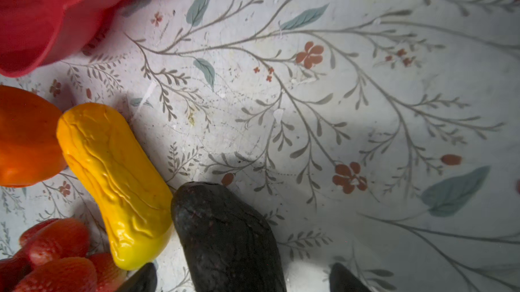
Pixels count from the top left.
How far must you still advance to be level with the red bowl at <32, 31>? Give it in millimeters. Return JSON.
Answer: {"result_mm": 158}
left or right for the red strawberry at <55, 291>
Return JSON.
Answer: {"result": "left"}
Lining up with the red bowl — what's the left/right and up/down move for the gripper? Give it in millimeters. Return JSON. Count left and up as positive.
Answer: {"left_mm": 200, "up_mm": 112}
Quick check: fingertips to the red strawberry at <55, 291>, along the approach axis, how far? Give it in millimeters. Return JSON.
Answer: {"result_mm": 6}
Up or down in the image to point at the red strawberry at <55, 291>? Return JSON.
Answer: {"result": "down"}
